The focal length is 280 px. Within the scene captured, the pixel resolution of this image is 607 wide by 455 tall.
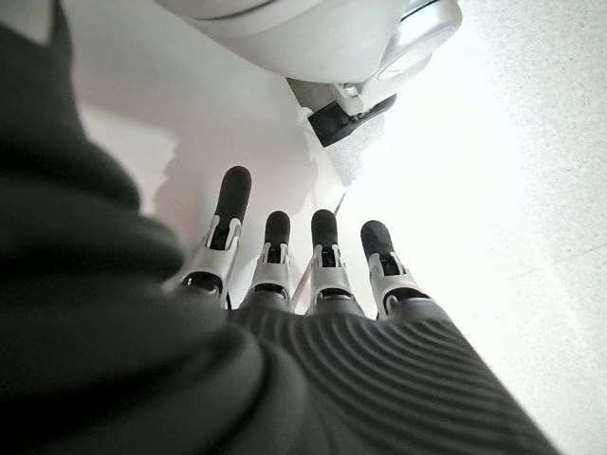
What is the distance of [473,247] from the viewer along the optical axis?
1.807 ft

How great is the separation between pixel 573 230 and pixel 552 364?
0.273 metres

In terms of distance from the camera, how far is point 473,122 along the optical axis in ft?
1.640

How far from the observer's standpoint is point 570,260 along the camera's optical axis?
496mm

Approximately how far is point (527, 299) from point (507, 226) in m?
0.150

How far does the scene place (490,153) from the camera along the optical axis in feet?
1.649

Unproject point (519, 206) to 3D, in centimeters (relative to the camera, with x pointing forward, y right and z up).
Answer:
(50.7, 43.2, 4.4)

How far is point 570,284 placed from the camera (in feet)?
1.655

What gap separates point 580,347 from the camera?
51.9 cm

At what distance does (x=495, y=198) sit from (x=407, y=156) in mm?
174

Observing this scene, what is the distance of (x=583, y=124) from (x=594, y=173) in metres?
0.084

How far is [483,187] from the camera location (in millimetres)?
521

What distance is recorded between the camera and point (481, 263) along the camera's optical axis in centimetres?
55.3

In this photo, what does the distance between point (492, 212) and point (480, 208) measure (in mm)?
22

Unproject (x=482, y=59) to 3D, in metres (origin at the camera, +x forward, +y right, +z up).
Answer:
(0.469, 0.340, 0.288)

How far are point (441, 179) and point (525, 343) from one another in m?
0.370

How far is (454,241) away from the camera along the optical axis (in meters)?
0.560

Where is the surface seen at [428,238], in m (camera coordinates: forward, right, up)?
(0.576, 0.303, -0.017)
